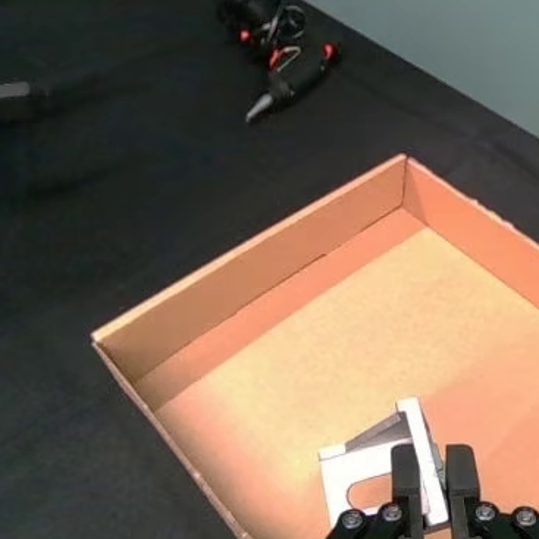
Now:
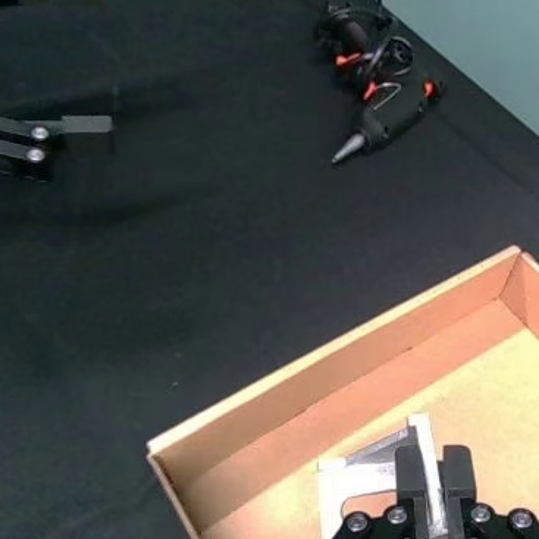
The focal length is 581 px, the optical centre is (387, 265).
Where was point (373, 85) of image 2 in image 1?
[277, 52]
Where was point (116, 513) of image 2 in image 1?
[80, 409]
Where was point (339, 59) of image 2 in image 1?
[243, 34]
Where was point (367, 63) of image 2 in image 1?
[267, 33]
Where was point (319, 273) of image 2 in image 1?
[241, 210]
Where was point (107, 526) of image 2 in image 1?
[73, 419]
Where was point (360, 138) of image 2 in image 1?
[269, 97]
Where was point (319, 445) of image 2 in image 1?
[249, 337]
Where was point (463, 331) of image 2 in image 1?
[371, 236]
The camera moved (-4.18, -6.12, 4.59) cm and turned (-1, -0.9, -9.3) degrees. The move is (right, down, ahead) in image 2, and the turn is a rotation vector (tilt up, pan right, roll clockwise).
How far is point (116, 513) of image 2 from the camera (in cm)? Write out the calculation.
Match in image 1: (80, 409)
Lens distortion: small
Corrected for the turn = (80, 409) rotated by (1, 0.9, 9.3) degrees = (74, 347)
Parallax in y = 347 − 513 = -166 px
Pixels from centre = 347 − 265 = 82 px
Depth = (focal length × move down − pixels from centre × move ahead) ÷ parallax = (581 × (-6.12) − 82 × 4.59) ÷ (-166) = (-3555.72 − 376.38) ÷ (-166) = -3932.1 ÷ (-166) = 23.7 cm
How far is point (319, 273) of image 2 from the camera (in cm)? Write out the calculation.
Match in image 1: (241, 210)
Lens distortion: small
Corrected for the turn = (241, 210) rotated by (1, 0.9, 9.3) degrees = (262, 178)
Parallax in y = 178 − 273 = -95 px
Pixels from centre = 178 − 265 = -87 px
Depth = (focal length × move down − pixels from centre × move ahead) ÷ parallax = (581 × (-6.12) − (-87) × 4.59) ÷ (-95) = (-3555.72 − (-399.33)) ÷ (-95) = -3156.39 ÷ (-95) = 33.2 cm
